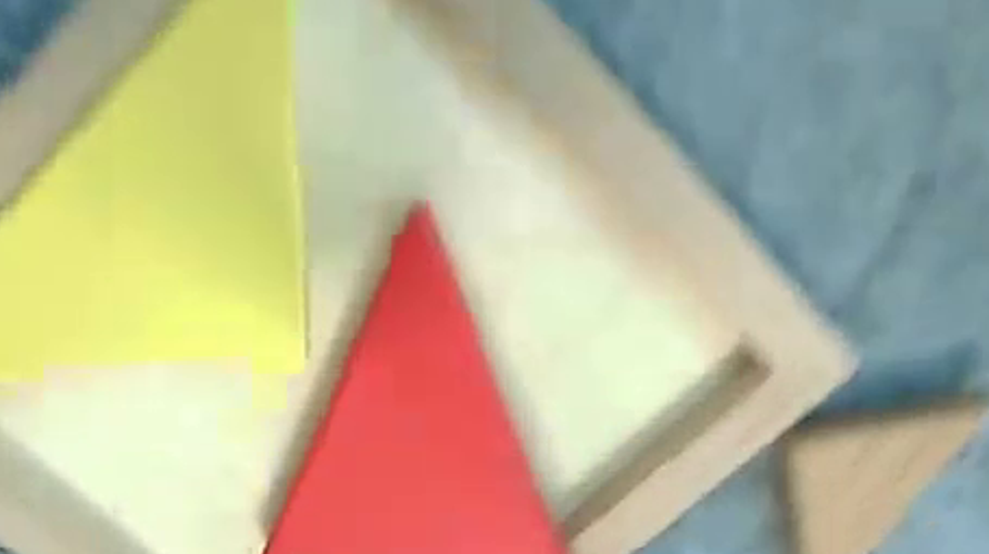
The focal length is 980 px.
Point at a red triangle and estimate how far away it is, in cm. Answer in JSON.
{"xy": [420, 472], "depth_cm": 16.1}
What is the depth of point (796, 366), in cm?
15.5
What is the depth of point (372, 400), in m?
0.157
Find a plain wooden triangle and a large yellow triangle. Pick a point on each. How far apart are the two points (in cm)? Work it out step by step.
Plain wooden triangle: pixel (857, 485), depth ≈ 16.2 cm
Large yellow triangle: pixel (172, 233), depth ≈ 14.6 cm
Gap in the image plane ≈ 11.6 cm
Depth gap = 16.2 − 14.6 = 1.6 cm
Total distance = √(gap in the image plane² + depth gap²) = √(11.6² + 1.6²) = 11.7 cm
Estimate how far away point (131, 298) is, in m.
0.148
